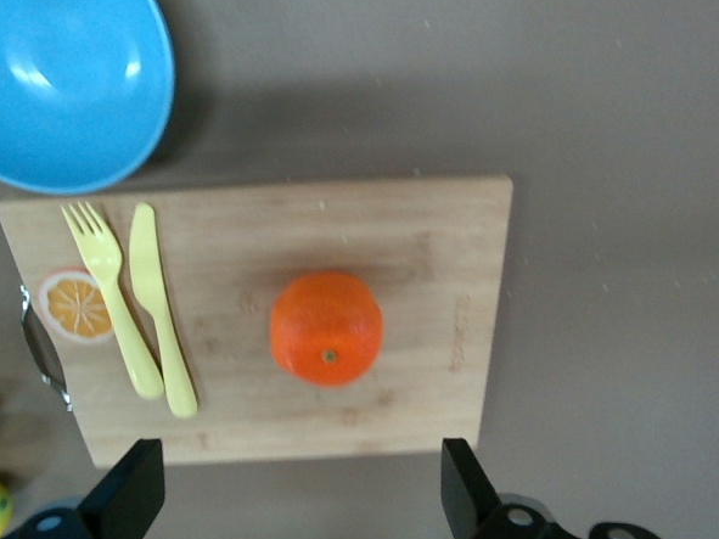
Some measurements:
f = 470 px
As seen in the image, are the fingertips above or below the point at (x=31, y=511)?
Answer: above
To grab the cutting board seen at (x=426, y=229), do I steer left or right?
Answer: right
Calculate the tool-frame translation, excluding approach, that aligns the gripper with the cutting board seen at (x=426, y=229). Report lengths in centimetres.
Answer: 7.2 cm to the right, then 7.6 cm up
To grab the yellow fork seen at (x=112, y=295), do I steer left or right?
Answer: left
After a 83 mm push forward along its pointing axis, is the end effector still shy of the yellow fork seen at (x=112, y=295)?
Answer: yes
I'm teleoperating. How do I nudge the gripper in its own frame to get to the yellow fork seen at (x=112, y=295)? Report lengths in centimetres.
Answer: 14.0 cm to the left, then 3.2 cm up, then 15.9 cm forward
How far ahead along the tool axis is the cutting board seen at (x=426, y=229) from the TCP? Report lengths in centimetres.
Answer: 15.7 cm
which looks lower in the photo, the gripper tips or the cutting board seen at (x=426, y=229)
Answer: the gripper tips
